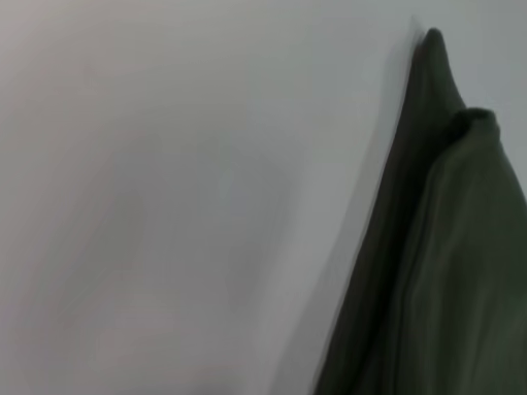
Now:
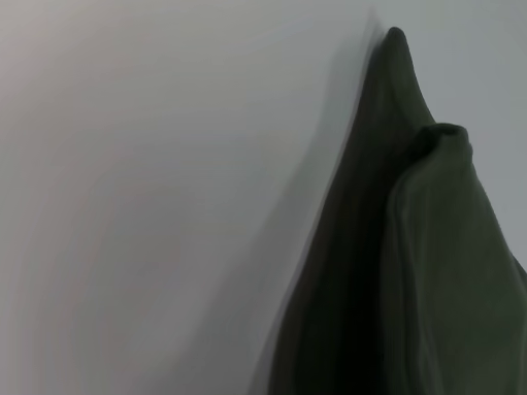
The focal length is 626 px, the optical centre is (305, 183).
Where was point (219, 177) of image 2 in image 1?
[309, 152]
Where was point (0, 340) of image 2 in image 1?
[184, 266]
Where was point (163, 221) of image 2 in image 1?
[275, 185]
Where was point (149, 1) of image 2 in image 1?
[260, 17]
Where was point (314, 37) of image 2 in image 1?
[372, 38]
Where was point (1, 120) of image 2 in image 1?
[178, 110]
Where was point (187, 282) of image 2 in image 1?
[291, 232]
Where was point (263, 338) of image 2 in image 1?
[343, 278]
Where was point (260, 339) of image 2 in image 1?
[341, 279]
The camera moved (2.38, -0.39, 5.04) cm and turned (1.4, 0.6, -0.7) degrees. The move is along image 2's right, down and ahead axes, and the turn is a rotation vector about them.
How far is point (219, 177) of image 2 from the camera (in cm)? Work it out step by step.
Match in image 1: (309, 152)
Lens distortion: small
Without the rotation = (309, 152) rotated by (-1.4, -0.6, 0.7) degrees = (303, 167)
Disparity in x = 303 − 219 = 84 px
Pixels from centre = 303 − 305 = -2 px
Depth = (focal length × move right − pixels from centre × move ahead) / disparity = (626 × 2.38 − (-2) × 5.04) / 84 = (1489.88 − (-10.08)) / 84 = 1499.96 / 84 = 17.9 cm
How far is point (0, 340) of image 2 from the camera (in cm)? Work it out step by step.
Match in image 1: (184, 266)
Lens distortion: small
Without the rotation = (184, 266) rotated by (-1.4, -0.6, 0.7) degrees = (176, 280)
Disparity in x = 176 − 0 = 176 px
Pixels from centre = 176 − 305 = -129 px
Depth = (focal length × move right − pixels from centre × move ahead) / disparity = (626 × 2.38 − (-129) × 5.04) / 176 = (1489.88 − (-650.16)) / 176 = 2140.04 / 176 = 12.2 cm
